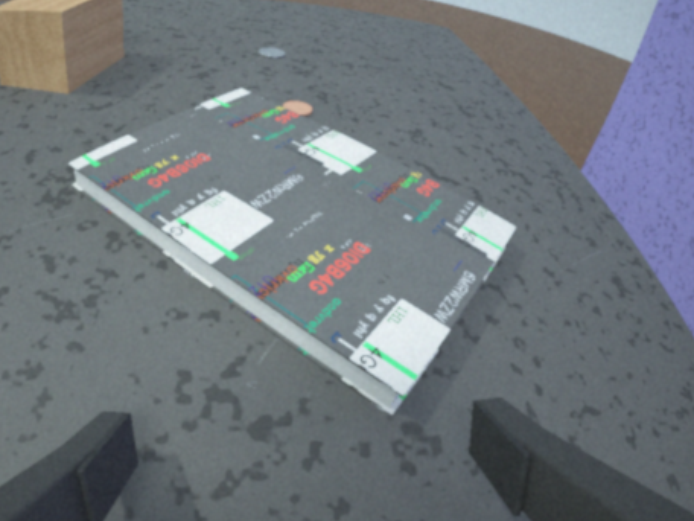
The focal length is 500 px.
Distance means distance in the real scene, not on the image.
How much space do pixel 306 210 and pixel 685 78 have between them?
595mm

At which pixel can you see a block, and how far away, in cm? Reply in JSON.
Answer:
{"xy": [58, 35], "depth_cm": 24.2}

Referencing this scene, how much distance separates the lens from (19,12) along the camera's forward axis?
0.23m

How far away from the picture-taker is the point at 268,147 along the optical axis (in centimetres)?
23.2

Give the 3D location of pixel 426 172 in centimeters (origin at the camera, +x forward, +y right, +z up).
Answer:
(27.0, 4.5, 4.8)

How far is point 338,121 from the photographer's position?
11.61 inches

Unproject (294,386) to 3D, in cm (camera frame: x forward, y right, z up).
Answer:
(15.5, -1.7, -4.0)

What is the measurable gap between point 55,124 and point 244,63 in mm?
149

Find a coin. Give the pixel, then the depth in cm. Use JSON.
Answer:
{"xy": [299, 107], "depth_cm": 29.5}

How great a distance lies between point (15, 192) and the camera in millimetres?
193

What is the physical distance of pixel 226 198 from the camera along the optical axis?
0.20m

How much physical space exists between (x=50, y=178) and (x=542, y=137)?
0.33 meters

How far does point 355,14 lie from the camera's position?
50.3 centimetres

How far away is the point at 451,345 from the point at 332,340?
0.05 metres

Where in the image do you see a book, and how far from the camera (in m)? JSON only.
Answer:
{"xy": [303, 233], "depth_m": 0.190}

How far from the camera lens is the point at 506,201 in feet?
0.88

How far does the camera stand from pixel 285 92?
0.31m
